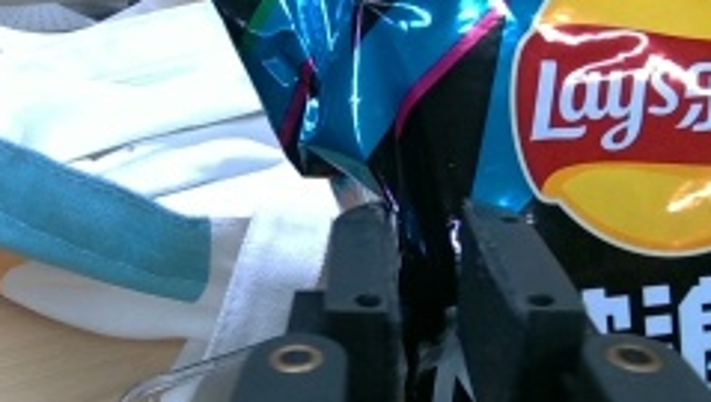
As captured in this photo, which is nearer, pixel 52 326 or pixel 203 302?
pixel 203 302

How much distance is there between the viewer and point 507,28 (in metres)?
0.113

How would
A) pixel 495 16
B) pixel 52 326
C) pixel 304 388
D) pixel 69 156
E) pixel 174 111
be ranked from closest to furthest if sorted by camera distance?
pixel 304 388, pixel 495 16, pixel 52 326, pixel 69 156, pixel 174 111

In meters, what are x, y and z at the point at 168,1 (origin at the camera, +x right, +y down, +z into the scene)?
(-0.133, -0.141, 0.462)

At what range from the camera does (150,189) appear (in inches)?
13.27

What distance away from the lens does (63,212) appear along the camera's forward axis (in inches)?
7.73

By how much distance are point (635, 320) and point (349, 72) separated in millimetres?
67

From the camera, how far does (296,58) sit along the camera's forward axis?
120 millimetres

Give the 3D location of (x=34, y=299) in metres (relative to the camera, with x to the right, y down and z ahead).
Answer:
(-0.125, 0.038, 0.250)

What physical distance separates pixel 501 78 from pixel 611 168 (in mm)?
34

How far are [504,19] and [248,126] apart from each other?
276mm

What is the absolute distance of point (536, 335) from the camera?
0.074 m

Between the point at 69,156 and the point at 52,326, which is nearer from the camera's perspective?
the point at 52,326

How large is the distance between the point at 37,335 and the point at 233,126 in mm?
157

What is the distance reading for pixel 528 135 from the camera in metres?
0.115

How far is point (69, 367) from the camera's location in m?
0.255

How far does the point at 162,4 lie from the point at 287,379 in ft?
1.467

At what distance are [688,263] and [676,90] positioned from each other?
0.035 metres

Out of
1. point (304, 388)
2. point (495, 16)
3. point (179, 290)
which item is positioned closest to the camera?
point (304, 388)

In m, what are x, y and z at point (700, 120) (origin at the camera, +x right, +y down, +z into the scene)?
(0.071, -0.016, 0.132)

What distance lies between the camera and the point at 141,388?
9.37 inches

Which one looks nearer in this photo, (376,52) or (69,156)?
(376,52)

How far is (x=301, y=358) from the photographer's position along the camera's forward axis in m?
0.073
